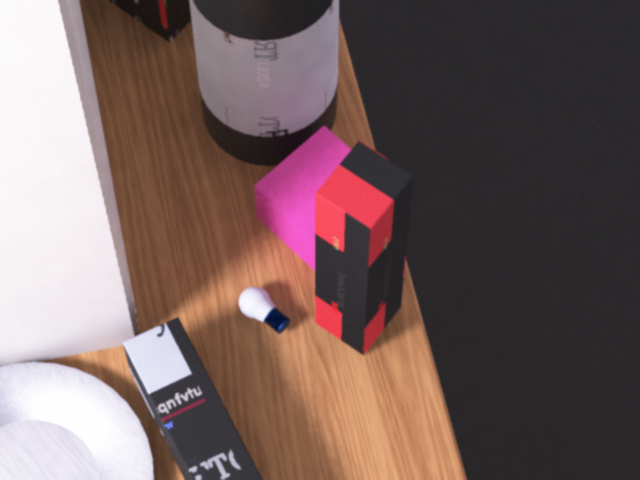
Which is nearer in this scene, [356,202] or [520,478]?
[356,202]

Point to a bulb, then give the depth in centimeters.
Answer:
(262, 308), 117.1 centimeters

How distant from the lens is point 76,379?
115.3 cm

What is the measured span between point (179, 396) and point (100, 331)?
71 mm

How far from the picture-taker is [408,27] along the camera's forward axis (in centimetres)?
200.4

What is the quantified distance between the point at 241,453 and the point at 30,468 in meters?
0.133

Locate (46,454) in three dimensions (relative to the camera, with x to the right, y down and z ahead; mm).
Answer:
(-163, 128, 1144)

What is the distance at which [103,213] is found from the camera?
1.013 m

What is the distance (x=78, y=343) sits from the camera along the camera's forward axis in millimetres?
1161

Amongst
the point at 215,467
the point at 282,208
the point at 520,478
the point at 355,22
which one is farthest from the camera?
the point at 355,22

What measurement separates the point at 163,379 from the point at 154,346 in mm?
22

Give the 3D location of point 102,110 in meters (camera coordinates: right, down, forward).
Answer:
(-0.141, -0.084, 1.248)

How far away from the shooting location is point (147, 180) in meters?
1.226

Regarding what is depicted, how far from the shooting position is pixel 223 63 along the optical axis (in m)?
1.127

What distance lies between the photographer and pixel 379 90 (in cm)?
197.2

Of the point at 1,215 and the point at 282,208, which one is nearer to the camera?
the point at 1,215

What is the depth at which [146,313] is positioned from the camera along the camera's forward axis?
1.187m

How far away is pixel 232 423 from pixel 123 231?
16.8 cm
